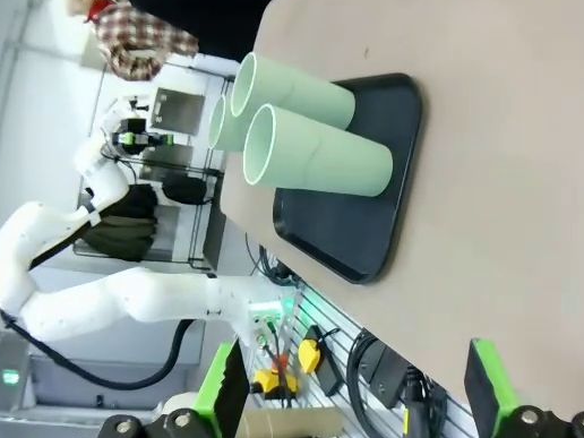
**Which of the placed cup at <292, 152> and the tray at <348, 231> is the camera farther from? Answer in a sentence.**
As for the placed cup at <292, 152> and the tray at <348, 231>, the farther away is the tray.

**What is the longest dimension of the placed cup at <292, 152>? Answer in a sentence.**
The physical length of the placed cup at <292, 152> comes to roughly 6.7 inches.

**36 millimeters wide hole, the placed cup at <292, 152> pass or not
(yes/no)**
No.

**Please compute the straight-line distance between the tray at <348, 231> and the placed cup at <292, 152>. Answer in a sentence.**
The distance separating the tray at <348, 231> and the placed cup at <292, 152> is roughly 6.9 inches.

